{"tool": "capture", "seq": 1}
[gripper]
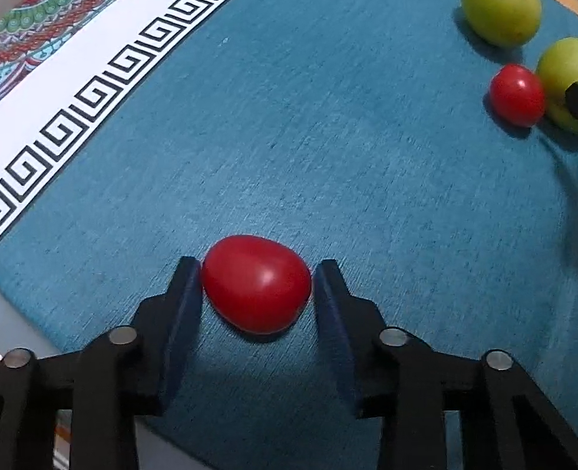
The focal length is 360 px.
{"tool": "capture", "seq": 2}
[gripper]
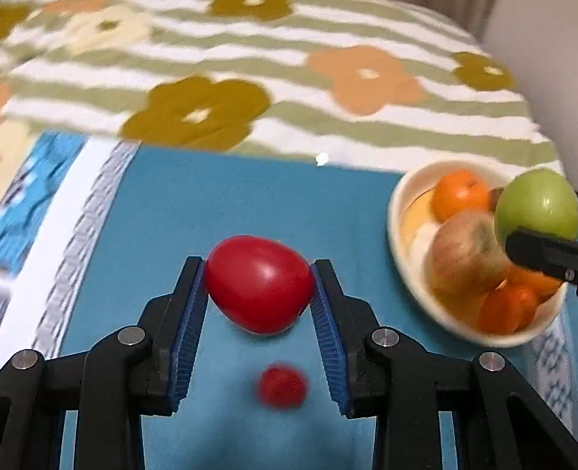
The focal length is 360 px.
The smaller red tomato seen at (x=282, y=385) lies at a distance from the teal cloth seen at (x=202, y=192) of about 19.2 cm.
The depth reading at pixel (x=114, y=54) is 73.9 cm.
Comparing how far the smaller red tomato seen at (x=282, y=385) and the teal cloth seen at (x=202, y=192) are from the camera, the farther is the teal cloth.
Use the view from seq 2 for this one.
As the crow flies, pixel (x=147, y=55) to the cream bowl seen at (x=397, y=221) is 75.7 cm.
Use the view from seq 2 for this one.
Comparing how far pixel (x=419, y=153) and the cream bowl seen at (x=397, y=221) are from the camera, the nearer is the cream bowl seen at (x=397, y=221).
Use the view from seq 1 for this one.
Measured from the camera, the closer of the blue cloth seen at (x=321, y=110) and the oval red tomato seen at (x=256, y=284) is the oval red tomato.
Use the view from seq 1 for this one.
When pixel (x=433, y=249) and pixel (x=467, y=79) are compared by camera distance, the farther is pixel (x=467, y=79).
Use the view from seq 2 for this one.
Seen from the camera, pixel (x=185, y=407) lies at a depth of 23.0 cm.
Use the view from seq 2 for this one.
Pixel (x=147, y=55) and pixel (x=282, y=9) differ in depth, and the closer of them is pixel (x=147, y=55).
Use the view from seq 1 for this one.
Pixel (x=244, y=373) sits 11.9 cm from the camera.
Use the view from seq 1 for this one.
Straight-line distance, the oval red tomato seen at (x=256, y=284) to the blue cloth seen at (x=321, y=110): 8.8 cm.
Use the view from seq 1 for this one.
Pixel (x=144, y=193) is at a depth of 13.5 cm.
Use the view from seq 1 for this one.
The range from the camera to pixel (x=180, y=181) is 13.9 cm.
